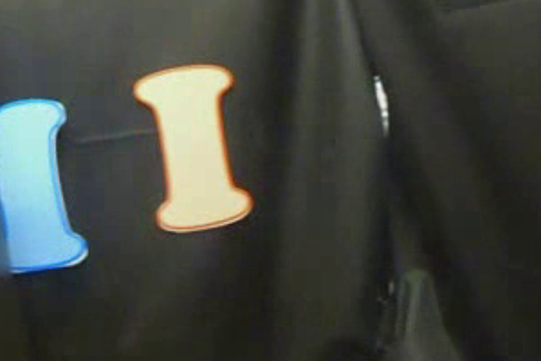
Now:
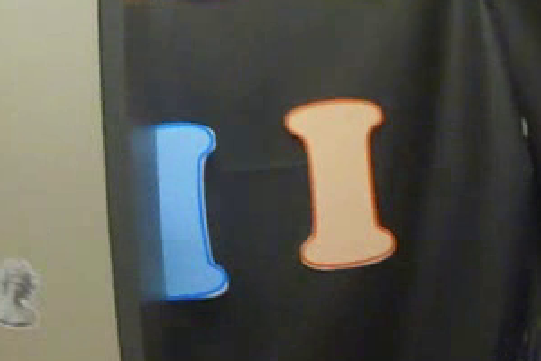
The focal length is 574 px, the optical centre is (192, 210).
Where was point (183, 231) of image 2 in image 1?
[35, 204]
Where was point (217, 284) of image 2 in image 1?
[75, 252]
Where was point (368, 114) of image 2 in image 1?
[218, 79]
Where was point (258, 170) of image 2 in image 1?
[109, 140]
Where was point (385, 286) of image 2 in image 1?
[245, 244]
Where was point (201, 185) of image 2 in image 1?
[53, 158]
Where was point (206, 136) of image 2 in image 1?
[56, 111]
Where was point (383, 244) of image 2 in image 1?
[239, 204]
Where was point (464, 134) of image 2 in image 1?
[316, 94]
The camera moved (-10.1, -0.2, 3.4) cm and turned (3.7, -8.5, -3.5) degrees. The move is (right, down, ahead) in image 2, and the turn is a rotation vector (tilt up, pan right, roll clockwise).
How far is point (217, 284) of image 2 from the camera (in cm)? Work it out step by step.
Match in image 1: (75, 252)
Lens distortion: too large to triangulate
Estimated depth ≈ 91.4 cm
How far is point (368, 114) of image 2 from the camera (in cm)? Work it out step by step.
Match in image 1: (218, 79)
Lens distortion: too large to triangulate
Estimated depth ≈ 95.2 cm
